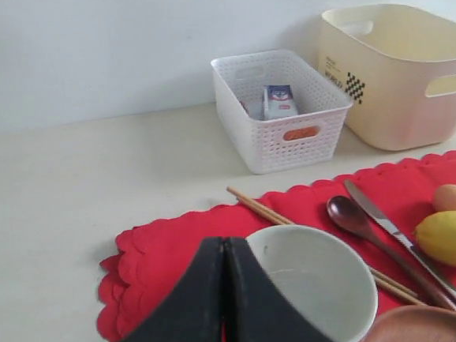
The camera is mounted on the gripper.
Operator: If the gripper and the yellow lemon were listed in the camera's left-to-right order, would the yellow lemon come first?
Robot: No.
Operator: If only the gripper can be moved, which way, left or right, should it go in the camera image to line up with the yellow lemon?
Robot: Right.
